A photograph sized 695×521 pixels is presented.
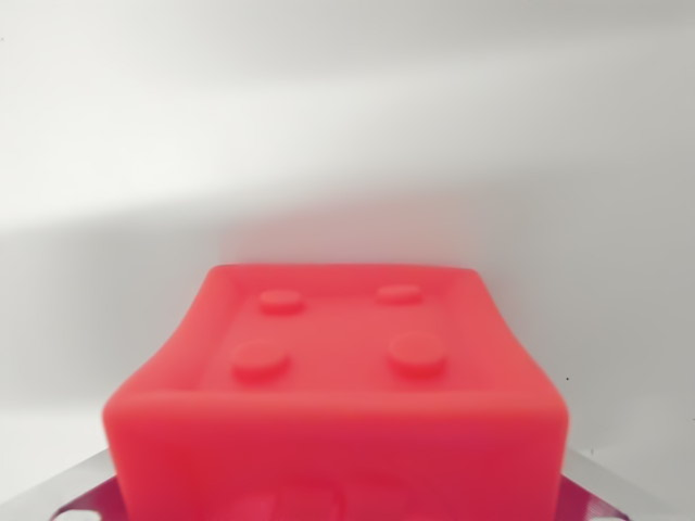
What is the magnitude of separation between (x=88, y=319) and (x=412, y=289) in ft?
0.231

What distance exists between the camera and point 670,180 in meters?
0.108

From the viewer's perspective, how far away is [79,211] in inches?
4.36

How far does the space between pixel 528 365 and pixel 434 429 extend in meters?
0.017

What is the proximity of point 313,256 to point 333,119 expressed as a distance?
0.091 ft

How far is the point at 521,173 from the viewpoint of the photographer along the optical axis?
4.26 inches

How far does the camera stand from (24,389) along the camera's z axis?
0.123 metres

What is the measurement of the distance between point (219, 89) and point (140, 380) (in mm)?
58

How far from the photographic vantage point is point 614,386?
12.2cm

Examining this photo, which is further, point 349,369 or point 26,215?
point 26,215

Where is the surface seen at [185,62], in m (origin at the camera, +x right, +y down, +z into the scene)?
(-0.032, -0.037, 0.102)

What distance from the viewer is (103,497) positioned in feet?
0.268

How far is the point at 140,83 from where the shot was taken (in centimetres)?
10.3

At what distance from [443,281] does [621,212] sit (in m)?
0.039

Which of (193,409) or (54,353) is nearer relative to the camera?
(193,409)

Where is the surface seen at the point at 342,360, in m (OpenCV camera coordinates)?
(-0.002, 0.014, 0.076)

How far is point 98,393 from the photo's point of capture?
12.3 cm

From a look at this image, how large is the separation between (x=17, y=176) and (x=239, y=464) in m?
0.078

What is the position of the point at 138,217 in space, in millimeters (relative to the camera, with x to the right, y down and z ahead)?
(-44, -9, 111)

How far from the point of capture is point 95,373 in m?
0.122

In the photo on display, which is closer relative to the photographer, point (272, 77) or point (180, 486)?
point (180, 486)
